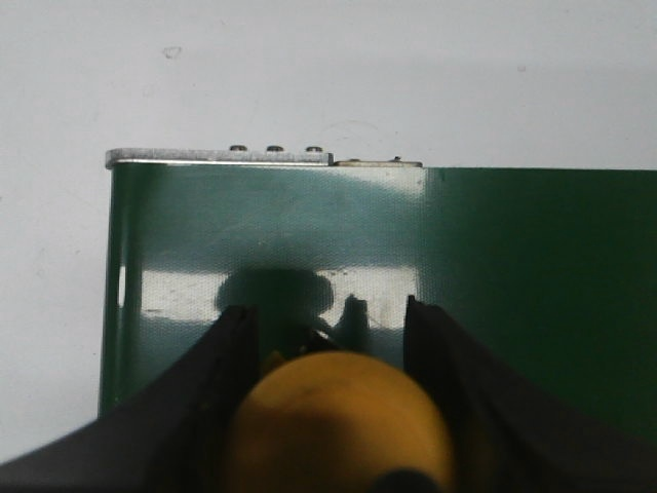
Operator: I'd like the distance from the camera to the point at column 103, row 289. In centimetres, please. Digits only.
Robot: 24
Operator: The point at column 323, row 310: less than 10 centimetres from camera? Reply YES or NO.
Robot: NO
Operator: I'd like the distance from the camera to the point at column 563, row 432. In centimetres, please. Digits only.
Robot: 7
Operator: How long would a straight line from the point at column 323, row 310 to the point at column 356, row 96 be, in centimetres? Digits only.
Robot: 13
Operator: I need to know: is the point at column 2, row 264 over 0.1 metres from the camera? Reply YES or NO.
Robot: YES
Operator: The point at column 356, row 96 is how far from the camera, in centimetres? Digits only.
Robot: 26
